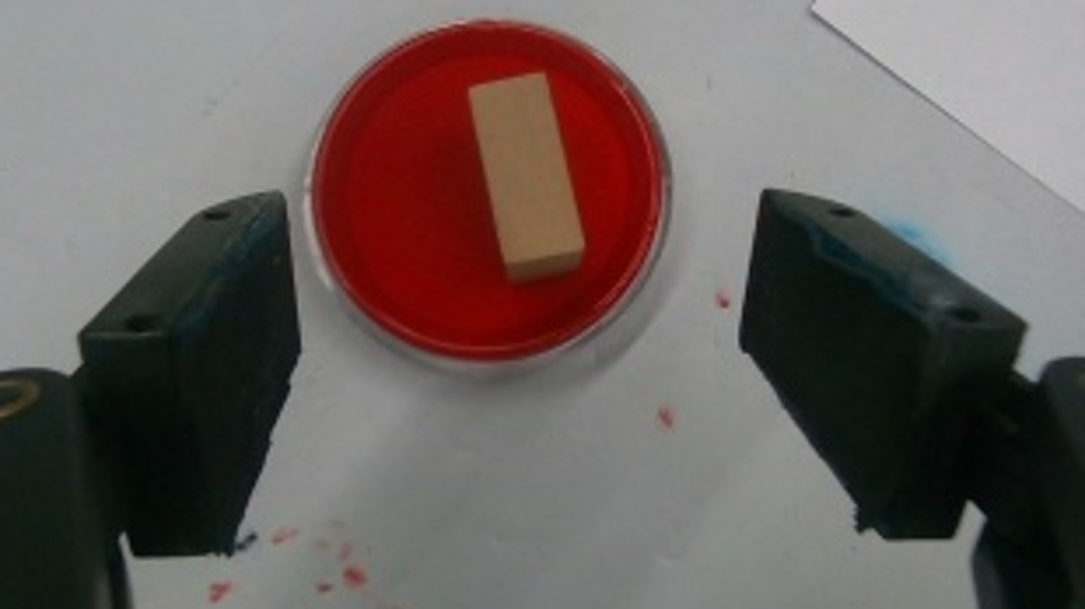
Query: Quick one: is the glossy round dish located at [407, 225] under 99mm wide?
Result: yes
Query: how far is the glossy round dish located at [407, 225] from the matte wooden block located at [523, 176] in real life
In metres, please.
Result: 0.036
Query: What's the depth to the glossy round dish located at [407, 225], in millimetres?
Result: 165
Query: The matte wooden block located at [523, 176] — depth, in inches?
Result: 5.5
